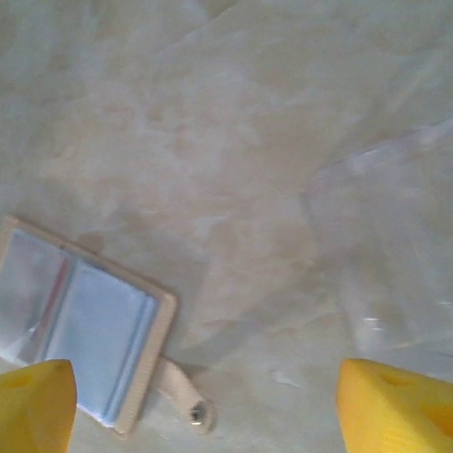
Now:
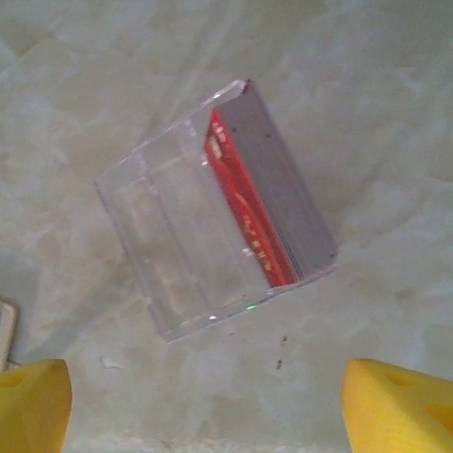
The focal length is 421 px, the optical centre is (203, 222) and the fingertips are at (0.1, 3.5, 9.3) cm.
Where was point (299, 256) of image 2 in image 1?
out of view
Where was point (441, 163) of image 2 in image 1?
out of view
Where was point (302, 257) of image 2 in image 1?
out of view
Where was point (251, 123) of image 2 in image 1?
out of view
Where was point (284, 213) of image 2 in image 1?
out of view
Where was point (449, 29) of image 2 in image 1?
out of view
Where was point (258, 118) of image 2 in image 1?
out of view
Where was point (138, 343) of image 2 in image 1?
[320, 362]
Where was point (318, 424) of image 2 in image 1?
out of view
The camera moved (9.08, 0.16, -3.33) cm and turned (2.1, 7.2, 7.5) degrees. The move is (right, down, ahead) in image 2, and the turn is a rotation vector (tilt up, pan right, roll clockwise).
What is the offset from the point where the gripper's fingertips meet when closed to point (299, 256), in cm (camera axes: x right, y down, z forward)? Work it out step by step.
Same point in image 1: out of view, so can't triangulate
Estimated depth ≈ 17.5 cm
Right of the camera = (x - centre x) * depth / focal length = (299 - 203) * 17.5 / 421 = 4.0 cm
Down from the camera = (y - centre y) * depth / focal length = (256 - 222) * 17.5 / 421 = 1.4 cm
Offset = (right, down, depth) - fingertips = (4.0, 1.4, 17.5) - (0.1, 3.5, 9.3) = (3.9, -2.1, 8.2) cm
Between the fingers? no
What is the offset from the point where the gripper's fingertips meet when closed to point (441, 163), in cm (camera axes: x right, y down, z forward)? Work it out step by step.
Same point in image 1: out of view, so can't triangulate
Estimated depth ≈ 23.6 cm
Right of the camera ≈ 13.5 cm
Down from the camera ≈ -3.3 cm
Offset = (right, down, depth) - fingertips = (13.5, -3.3, 23.6) - (0.1, 3.5, 9.3) = (13.4, -6.8, 14.3) cm
Between the fingers? no
